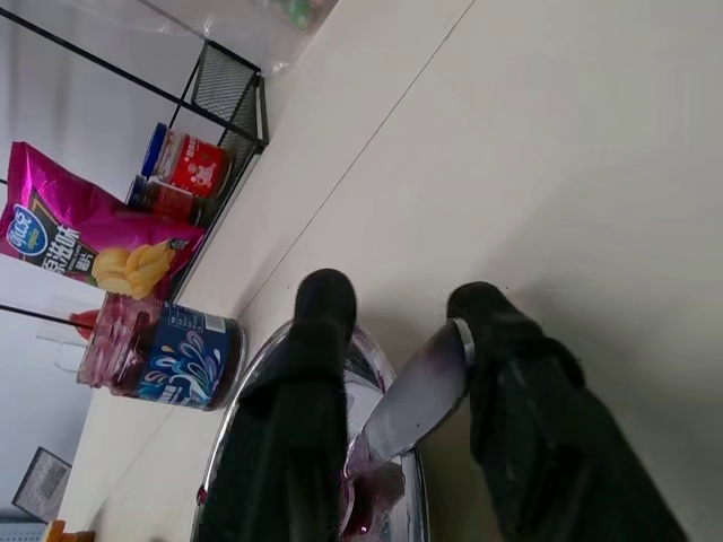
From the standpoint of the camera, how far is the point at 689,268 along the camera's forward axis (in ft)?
0.28

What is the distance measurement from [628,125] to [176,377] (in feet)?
0.77

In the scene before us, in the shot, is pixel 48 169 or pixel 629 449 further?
pixel 48 169

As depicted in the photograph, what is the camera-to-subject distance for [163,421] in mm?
382

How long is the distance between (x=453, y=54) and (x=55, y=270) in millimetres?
453

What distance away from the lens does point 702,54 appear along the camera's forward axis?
3.87 inches

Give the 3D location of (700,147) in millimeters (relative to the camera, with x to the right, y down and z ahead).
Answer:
(72, -26, 92)

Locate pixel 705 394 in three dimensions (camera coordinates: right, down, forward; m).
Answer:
(0.062, 0.022, 0.078)

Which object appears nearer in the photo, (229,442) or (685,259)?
(229,442)

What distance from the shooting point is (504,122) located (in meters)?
0.14

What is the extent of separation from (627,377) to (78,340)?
71.9cm

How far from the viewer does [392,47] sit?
240 mm

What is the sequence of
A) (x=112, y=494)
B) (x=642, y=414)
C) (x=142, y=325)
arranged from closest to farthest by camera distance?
(x=642, y=414), (x=142, y=325), (x=112, y=494)

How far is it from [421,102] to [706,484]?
0.547ft

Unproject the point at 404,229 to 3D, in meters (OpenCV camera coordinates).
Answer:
(0.019, -0.016, 0.171)

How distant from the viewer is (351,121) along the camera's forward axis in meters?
0.25

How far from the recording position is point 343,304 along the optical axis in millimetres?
94

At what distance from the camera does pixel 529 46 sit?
148 millimetres

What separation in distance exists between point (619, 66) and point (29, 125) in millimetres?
681

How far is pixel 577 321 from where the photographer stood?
0.333 feet

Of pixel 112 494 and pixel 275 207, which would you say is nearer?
pixel 275 207

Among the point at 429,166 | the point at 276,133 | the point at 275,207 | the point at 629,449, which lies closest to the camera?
the point at 629,449

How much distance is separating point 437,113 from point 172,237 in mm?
367
